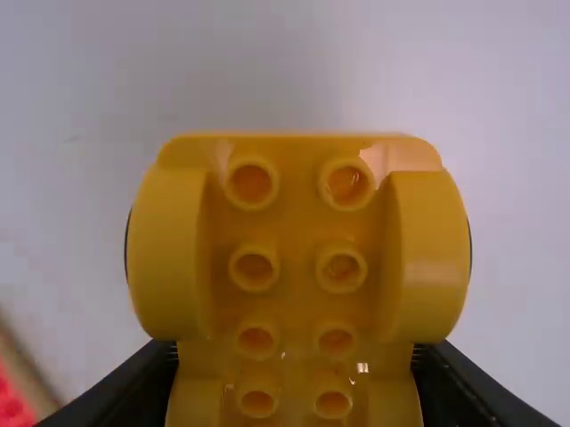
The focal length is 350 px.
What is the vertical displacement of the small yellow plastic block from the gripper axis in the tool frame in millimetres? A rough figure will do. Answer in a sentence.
In the gripper frame, the vertical correction needed to align with the small yellow plastic block is 36 millimeters up.
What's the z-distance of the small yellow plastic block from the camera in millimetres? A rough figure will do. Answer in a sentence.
From the lens, the small yellow plastic block is about 68 millimeters away.
